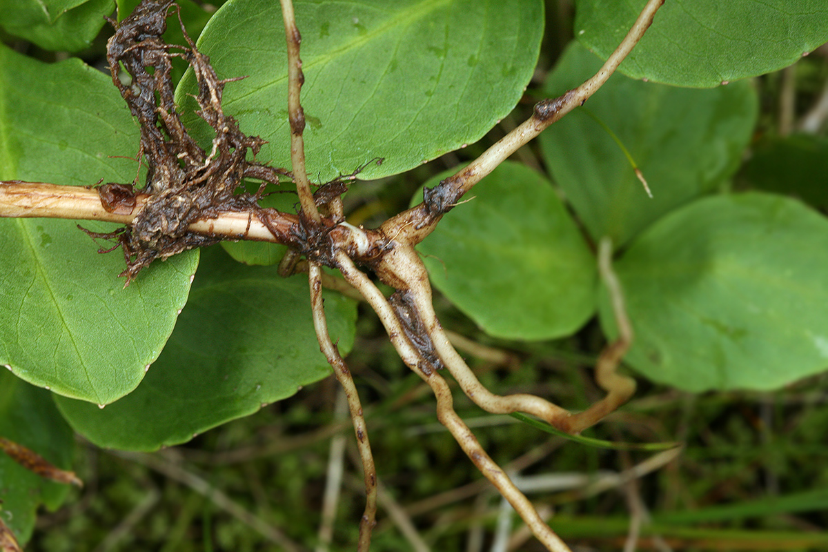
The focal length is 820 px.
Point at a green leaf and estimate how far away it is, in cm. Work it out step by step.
Pixel: (219, 357)
Opposite edges: (90, 439), (339, 295)
Size in the image = √((339 − 90)² + (439 − 295)²) = 288 px
True size ≈ 5.6 cm
Depth = focal length × true size ÷ size in the image = 820 × 5.6 ÷ 288 = 15.9 cm
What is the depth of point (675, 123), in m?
0.188
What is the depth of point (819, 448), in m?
0.219
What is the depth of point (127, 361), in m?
0.137
